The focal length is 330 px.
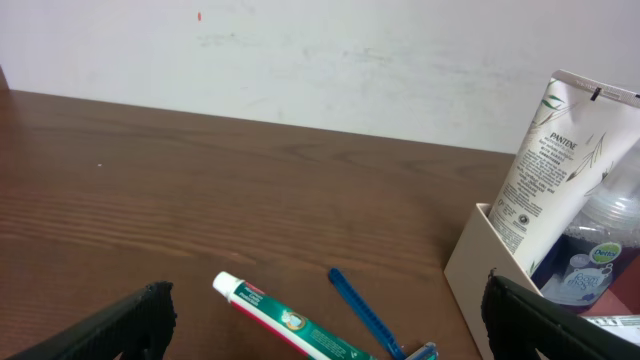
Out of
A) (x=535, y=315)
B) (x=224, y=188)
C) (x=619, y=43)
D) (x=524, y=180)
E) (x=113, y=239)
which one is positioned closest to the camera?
(x=535, y=315)

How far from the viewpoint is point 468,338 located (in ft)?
0.920

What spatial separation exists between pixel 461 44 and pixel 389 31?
123 mm

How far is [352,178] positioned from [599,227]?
0.949ft

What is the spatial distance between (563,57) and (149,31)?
69.4 cm

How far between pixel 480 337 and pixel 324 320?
13.2 cm

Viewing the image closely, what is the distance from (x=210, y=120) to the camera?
23.26 inches

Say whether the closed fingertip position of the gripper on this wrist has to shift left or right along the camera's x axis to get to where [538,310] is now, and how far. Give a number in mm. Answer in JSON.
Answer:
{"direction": "right", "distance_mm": 49}

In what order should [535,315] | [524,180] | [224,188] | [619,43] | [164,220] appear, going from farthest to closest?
[619,43], [224,188], [164,220], [524,180], [535,315]

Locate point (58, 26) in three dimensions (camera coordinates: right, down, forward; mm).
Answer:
(-438, -256, 533)

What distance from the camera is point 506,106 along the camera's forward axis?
58.9 centimetres

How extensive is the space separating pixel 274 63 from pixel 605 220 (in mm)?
489

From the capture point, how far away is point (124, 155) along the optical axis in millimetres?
456

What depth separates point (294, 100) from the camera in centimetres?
59.1

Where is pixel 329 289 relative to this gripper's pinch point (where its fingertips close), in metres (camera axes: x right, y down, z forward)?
(0.008, 0.069, 0.211)

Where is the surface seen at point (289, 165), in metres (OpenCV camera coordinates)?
(-0.050, -0.024, 0.491)

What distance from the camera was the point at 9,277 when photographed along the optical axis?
27.3 cm

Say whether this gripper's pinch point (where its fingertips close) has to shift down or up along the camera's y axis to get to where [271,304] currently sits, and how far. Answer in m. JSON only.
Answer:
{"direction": "down", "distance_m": 0.067}

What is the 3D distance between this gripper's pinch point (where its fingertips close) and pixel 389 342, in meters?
0.202

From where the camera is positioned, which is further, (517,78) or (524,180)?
(517,78)

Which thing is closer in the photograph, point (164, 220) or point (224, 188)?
point (164, 220)

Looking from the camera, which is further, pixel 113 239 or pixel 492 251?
pixel 113 239

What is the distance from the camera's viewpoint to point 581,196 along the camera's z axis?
21.9cm

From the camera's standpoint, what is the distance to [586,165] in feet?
0.689

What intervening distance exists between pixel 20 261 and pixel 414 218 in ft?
1.344

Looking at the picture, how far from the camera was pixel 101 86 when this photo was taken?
584 millimetres

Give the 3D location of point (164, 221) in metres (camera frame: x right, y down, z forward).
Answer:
(-0.174, 0.044, 0.356)
